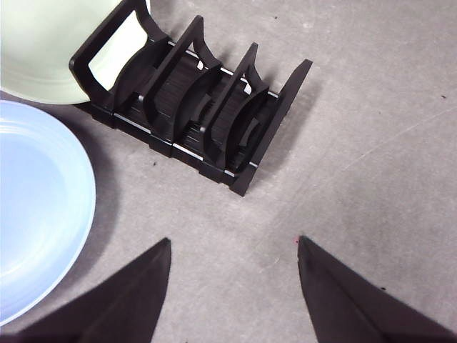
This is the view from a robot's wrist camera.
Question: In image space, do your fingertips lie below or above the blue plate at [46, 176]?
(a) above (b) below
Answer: (b) below

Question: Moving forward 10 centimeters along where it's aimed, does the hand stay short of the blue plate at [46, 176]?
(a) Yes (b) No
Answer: (a) Yes

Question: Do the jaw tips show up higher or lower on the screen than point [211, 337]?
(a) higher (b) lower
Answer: (a) higher

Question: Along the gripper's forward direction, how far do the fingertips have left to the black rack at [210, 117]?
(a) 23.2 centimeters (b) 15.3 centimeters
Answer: (b) 15.3 centimeters

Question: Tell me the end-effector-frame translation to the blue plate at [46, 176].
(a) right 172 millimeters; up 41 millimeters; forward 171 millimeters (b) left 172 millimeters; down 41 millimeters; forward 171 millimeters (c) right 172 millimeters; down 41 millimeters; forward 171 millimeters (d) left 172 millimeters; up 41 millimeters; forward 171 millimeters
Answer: (b) left 172 millimeters; down 41 millimeters; forward 171 millimeters

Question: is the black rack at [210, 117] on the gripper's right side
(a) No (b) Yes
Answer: (a) No

